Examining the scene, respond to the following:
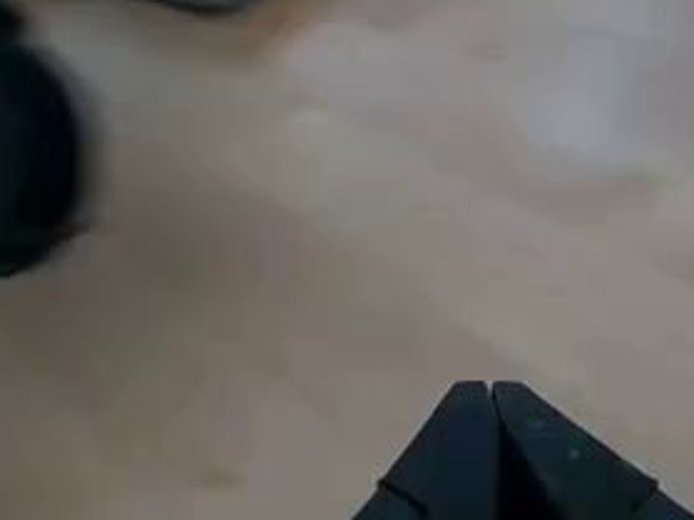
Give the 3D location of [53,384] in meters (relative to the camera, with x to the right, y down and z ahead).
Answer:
(-0.084, 0.036, 0.239)

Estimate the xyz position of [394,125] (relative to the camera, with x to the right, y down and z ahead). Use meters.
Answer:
(0.017, -0.046, 0.280)

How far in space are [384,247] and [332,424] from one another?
0.198 feet

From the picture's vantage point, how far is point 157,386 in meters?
0.23

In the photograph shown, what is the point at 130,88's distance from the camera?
338mm

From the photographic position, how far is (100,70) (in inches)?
13.90

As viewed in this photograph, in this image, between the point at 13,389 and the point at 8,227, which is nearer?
the point at 8,227

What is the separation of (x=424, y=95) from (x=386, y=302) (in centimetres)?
9.3

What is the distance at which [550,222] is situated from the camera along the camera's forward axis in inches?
9.12

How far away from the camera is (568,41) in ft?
0.94

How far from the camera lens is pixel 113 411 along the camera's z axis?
0.745 ft

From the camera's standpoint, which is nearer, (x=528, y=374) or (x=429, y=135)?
(x=528, y=374)

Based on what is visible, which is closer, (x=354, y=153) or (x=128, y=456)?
(x=128, y=456)

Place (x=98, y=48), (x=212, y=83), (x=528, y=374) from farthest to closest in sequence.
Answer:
(x=98, y=48) > (x=212, y=83) > (x=528, y=374)

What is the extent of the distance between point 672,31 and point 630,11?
0.067ft

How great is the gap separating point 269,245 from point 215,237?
21 mm

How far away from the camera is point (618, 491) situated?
0.231 feet

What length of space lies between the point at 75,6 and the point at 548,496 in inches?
15.30

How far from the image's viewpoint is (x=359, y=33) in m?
0.32

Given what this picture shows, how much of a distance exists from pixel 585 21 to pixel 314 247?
0.14m

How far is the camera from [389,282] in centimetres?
23.3

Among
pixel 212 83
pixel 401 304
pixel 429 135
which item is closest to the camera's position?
pixel 401 304

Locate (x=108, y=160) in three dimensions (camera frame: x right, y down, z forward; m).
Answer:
(-0.088, -0.037, 0.308)
